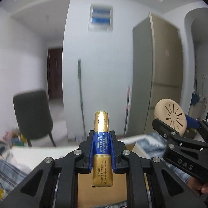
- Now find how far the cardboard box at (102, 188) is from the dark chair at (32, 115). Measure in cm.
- roughly 88.2cm
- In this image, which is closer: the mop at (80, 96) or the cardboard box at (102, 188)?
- the cardboard box
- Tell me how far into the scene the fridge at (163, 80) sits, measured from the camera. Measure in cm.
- roughly 86.2cm
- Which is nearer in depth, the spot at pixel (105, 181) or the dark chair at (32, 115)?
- the spot at pixel (105, 181)
